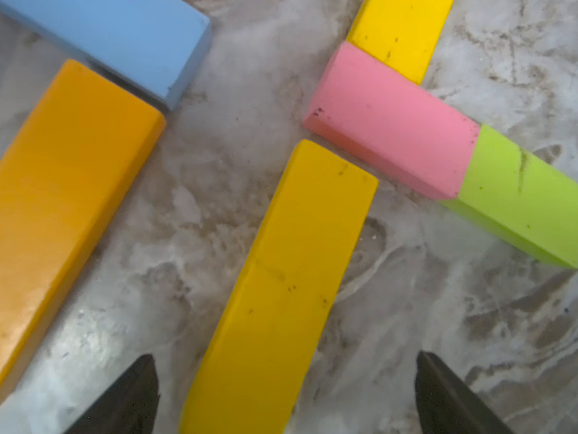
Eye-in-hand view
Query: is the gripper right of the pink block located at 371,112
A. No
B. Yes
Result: A.
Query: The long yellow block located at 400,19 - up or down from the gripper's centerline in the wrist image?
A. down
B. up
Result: B.
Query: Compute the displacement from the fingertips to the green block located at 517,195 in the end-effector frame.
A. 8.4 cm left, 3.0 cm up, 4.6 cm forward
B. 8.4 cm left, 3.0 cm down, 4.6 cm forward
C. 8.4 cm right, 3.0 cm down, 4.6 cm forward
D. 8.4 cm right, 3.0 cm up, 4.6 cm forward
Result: D.
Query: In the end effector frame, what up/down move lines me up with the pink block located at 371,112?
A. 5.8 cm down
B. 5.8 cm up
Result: B.
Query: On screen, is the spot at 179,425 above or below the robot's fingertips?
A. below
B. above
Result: A.
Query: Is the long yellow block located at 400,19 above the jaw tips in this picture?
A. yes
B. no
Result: A.
